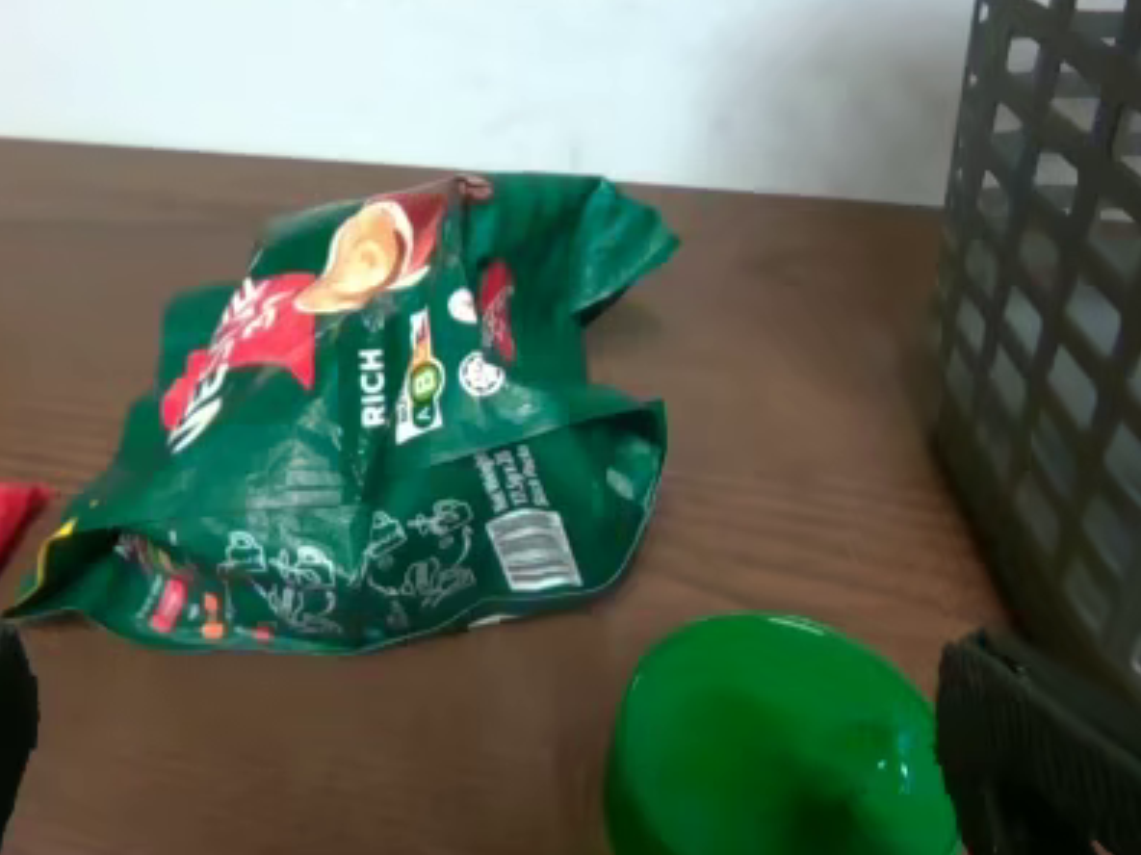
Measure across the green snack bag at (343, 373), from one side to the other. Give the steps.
Actual size ≈ 16.0 cm
Edge pixels: (336, 655), (348, 204)
Size in the image = √((348 - 336)² + (655 - 204)²) = 451 px
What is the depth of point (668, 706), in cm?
19.1
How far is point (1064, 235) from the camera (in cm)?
25.7
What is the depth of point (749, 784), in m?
0.178
